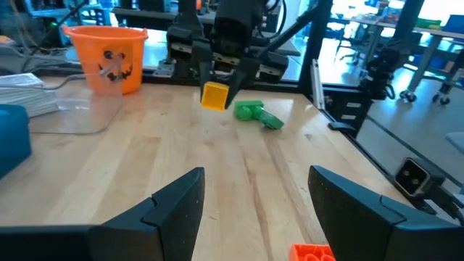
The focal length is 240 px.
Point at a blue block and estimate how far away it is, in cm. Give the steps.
Pixel: (15, 140)
Edges: (15, 105), (15, 167)
Size in the image = 167 − 105 = 62 px
Real size ≈ 8.1 cm
Distance = focal length × real size / size in the image = 240 × 8.1 / 62 = 31.4 cm
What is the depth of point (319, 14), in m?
0.60
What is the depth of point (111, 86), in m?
0.52
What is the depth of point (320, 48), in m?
0.65
